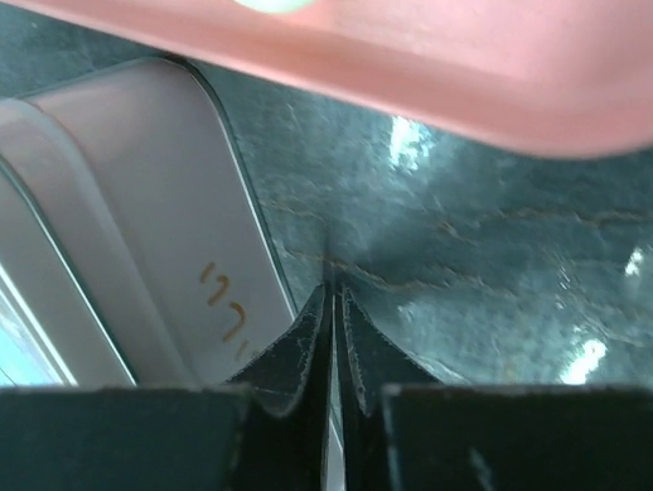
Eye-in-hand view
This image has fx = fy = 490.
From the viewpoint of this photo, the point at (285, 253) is 0.156 metres away.
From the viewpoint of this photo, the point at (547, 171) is 0.102 metres away.
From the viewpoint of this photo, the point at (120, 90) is 0.121 metres away.
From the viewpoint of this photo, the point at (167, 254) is 0.125 metres away.
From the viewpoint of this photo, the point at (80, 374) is 0.109 metres away.
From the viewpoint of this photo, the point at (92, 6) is 0.131 metres away.
